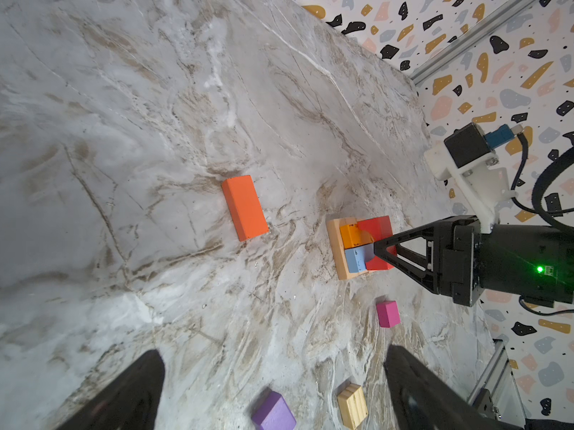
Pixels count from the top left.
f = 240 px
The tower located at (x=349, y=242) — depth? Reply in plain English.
Along the camera's viewing axis, the tower located at (x=349, y=242) is 31.7 centimeters out.
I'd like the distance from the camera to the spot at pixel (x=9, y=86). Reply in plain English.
From the viewpoint of this photo, the spot at pixel (x=9, y=86) is 16.6 centimeters away.
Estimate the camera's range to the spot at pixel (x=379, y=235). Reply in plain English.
The range from the camera to the spot at pixel (x=379, y=235) is 30.3 centimeters.
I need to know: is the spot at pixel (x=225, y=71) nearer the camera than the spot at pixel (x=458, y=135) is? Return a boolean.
False
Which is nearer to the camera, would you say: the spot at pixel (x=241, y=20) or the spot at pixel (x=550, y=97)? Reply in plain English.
Comparing the spot at pixel (x=241, y=20) and the spot at pixel (x=550, y=97), the smaller distance from the camera belongs to the spot at pixel (x=241, y=20).
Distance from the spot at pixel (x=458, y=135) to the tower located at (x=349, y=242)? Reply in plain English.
The actual distance between the tower located at (x=349, y=242) and the spot at pixel (x=458, y=135) is close to 15.2 centimeters.
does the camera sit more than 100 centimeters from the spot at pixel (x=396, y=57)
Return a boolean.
False
